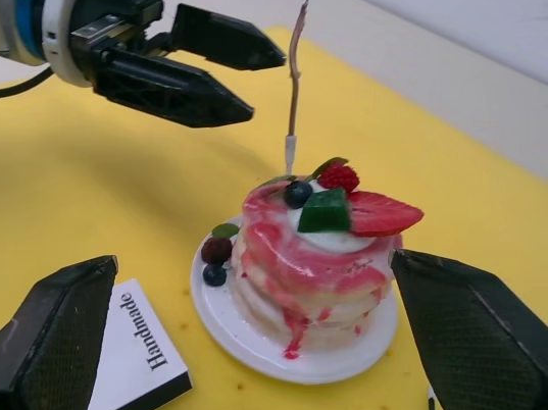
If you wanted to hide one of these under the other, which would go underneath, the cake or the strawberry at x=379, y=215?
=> the strawberry
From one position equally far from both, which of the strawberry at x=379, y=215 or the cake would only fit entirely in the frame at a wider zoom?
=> the cake
